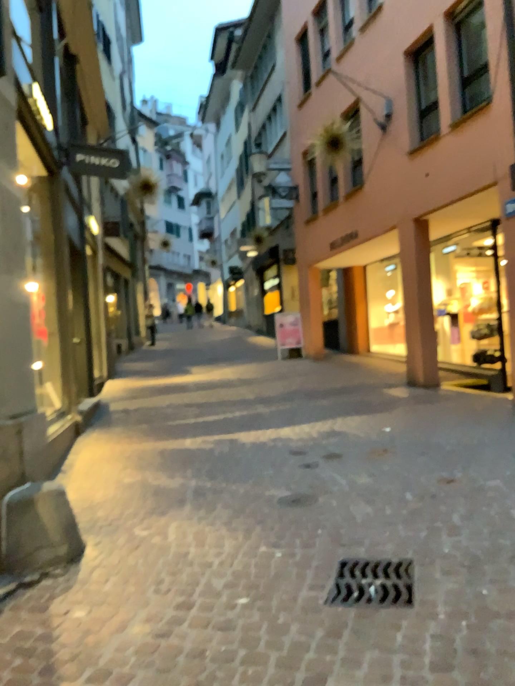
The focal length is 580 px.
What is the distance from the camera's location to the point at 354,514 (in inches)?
141

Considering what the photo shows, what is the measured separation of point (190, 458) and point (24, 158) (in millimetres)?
2554

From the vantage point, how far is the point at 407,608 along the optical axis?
2.45m

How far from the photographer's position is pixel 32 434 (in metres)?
3.41

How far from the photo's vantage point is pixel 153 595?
267 centimetres

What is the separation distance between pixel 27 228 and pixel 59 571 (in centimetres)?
204

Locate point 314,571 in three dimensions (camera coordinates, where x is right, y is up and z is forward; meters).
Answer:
(0.28, -1.16, 2.86)

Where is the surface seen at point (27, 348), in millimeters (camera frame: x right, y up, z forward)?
(-1366, -76, 3451)

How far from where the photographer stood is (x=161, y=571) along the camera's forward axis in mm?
2910

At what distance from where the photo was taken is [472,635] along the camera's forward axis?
7.23 feet

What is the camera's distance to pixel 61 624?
8.09 ft

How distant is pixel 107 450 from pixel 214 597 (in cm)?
252

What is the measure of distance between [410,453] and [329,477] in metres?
0.96

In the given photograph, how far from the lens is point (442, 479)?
4125 mm

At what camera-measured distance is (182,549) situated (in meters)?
3.15

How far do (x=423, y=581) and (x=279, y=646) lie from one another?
0.84 meters

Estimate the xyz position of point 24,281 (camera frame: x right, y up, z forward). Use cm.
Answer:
(-140, 33, 350)
